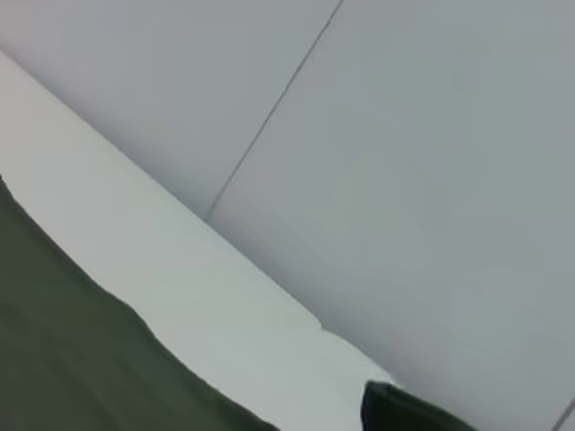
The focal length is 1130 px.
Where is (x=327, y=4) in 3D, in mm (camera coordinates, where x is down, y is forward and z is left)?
(-189, 1025, -36)

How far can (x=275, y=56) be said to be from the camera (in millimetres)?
1045

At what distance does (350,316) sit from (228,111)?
0.229 m

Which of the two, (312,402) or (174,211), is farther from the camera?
(174,211)

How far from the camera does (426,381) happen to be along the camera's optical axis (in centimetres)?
94.5

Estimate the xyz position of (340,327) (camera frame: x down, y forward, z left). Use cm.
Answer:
(9.8, 98.6, -4.6)

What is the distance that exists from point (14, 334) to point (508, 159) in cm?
49.6

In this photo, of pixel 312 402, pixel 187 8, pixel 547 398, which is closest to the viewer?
pixel 312 402

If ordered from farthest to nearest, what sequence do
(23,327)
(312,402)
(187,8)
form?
(187,8) → (312,402) → (23,327)

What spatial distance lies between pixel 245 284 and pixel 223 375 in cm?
23.4

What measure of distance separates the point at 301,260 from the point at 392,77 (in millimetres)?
180

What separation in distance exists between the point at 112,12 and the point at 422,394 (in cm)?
48.7

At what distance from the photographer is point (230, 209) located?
1.051 m

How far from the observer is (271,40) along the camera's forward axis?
104.9 cm

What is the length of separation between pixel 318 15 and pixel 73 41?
0.269 meters

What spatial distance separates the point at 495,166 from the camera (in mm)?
939

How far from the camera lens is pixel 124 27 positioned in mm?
1123

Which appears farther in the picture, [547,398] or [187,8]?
[187,8]

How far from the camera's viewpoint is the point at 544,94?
3.039 ft

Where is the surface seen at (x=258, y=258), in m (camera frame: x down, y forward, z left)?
(0.039, 1.031, 0.026)

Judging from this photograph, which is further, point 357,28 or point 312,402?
point 357,28

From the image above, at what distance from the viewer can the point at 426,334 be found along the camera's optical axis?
3.118ft

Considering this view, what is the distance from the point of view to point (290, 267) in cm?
101.6
